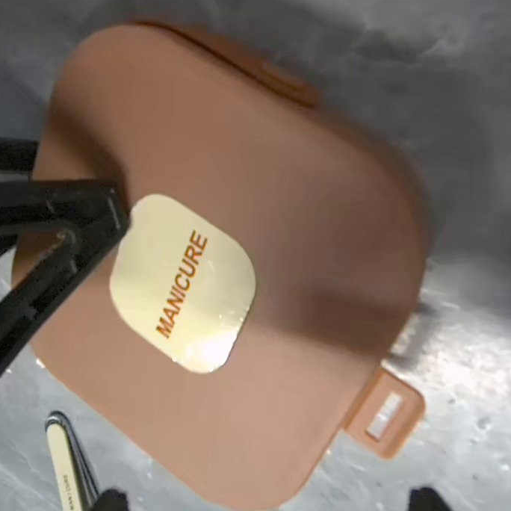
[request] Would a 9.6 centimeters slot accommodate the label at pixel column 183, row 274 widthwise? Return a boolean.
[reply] true
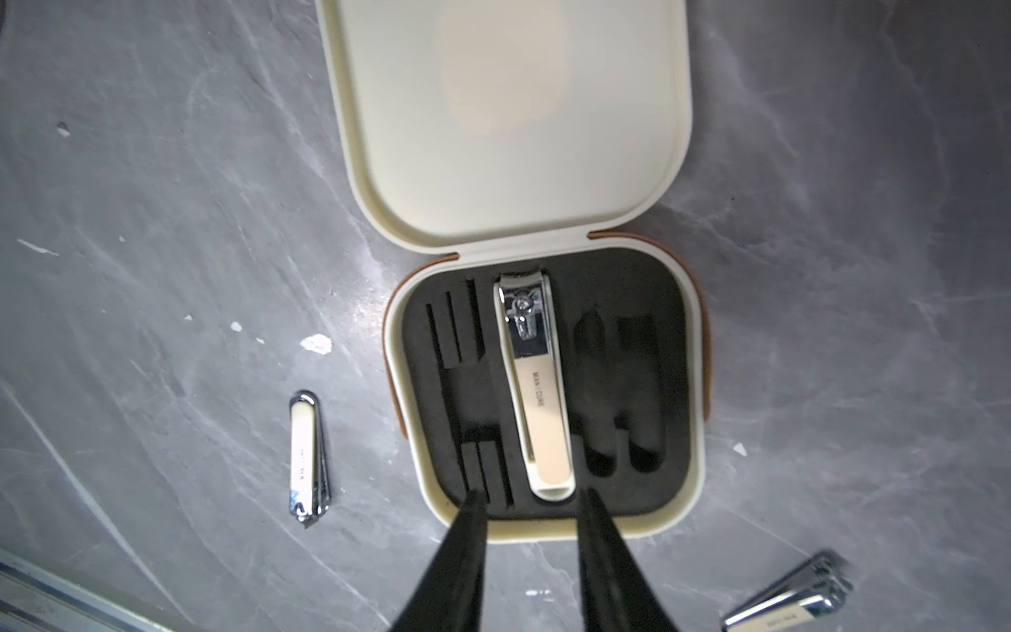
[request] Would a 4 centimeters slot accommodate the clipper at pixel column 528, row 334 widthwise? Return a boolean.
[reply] true
